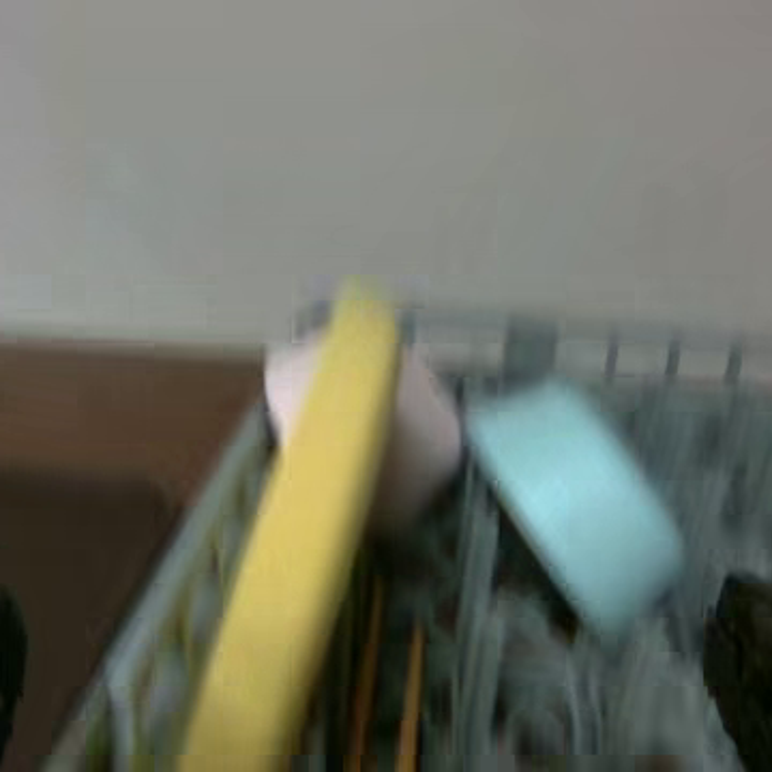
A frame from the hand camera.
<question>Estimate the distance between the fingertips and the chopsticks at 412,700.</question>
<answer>8.3 inches</answer>
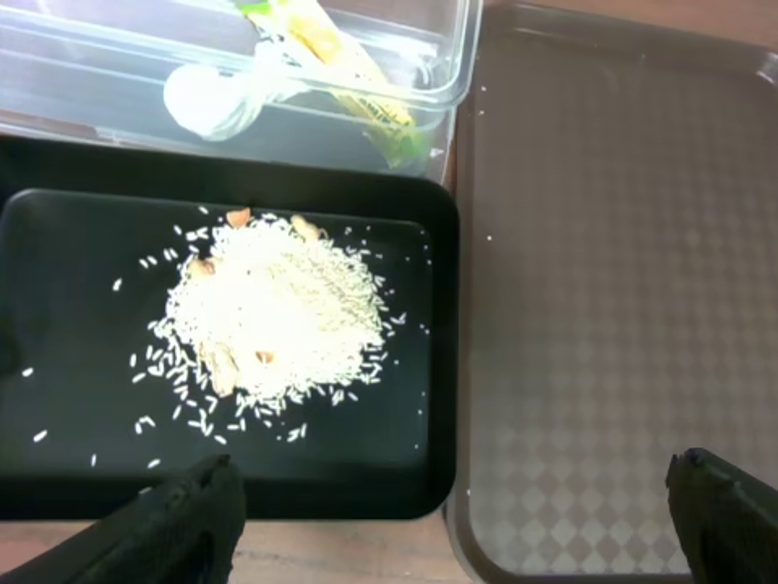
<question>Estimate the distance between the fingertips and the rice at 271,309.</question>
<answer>9.2 inches</answer>
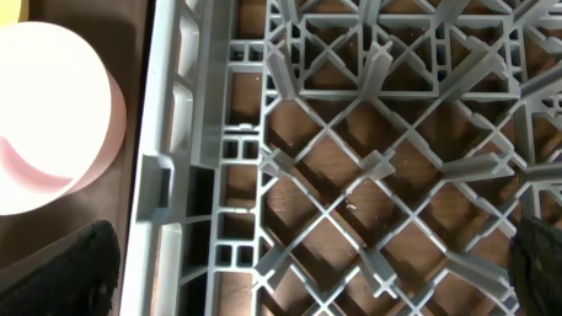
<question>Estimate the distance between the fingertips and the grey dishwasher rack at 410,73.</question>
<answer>8.1 inches</answer>
